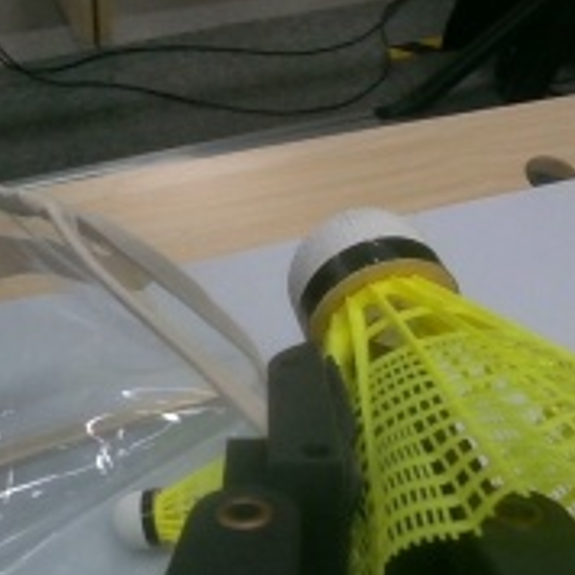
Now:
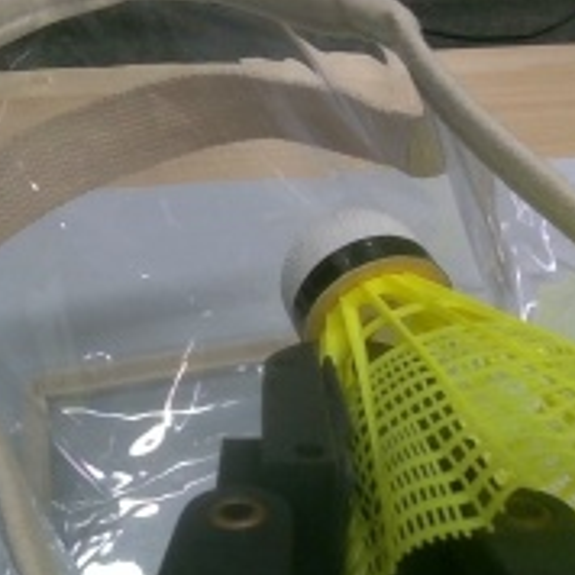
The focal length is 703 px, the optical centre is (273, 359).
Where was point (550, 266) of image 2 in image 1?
hidden
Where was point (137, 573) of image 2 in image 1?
out of view
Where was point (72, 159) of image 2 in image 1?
out of view
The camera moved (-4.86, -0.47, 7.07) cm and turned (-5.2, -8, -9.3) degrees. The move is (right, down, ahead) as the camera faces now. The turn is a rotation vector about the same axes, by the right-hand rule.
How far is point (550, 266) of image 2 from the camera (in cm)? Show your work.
Match in image 1: hidden, so can't triangulate
Depth by eye ~ 32.9 cm
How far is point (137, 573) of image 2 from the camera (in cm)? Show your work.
Match in image 1: out of view, so can't triangulate
Depth by eye ~ 26.1 cm
